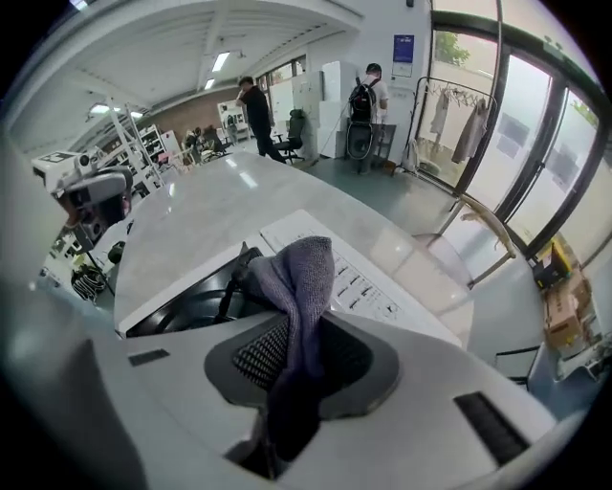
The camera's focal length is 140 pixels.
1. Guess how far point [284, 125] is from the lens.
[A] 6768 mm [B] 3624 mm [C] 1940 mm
B
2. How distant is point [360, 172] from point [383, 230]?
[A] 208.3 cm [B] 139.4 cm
A
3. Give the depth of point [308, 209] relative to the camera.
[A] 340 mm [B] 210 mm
A
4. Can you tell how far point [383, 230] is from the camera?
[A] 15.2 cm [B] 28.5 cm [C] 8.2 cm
B
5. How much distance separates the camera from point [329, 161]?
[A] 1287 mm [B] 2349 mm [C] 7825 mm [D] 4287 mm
B
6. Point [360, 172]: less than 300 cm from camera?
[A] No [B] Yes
B
